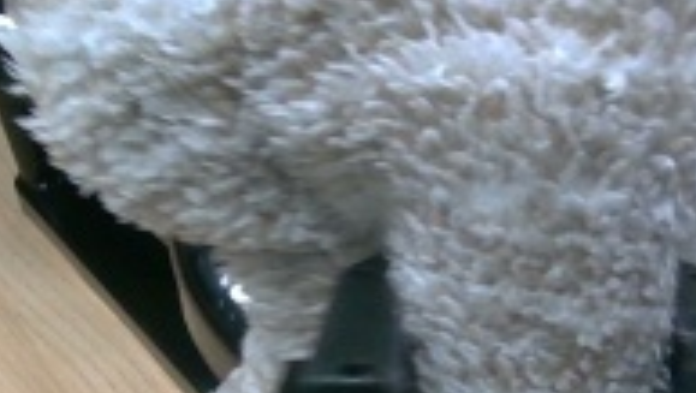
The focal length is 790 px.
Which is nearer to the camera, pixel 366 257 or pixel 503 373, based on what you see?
pixel 503 373

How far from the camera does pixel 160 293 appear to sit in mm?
296

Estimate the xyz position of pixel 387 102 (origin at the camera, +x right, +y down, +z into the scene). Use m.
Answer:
(0.005, -0.010, 0.090)

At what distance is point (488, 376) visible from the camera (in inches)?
3.27

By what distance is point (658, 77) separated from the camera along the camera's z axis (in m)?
0.09

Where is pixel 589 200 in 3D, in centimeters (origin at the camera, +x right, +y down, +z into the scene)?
(2.6, 0.0, 8.3)

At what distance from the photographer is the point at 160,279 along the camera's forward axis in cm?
30.1

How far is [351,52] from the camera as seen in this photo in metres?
0.09

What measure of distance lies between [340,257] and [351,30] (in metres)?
0.03

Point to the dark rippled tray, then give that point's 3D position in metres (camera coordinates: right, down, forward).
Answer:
(70, 239), at (-0.107, 0.018, 0.322)

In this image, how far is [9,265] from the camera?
0.32m

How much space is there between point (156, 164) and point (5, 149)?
1.039 feet

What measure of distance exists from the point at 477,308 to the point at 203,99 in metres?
0.04

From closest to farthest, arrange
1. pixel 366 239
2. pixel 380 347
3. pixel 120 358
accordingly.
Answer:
pixel 380 347, pixel 366 239, pixel 120 358

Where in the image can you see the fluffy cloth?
(531, 214)

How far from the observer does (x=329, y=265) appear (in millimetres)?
105

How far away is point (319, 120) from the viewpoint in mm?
93

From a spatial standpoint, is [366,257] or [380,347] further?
[366,257]

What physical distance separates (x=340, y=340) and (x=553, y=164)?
0.03 m
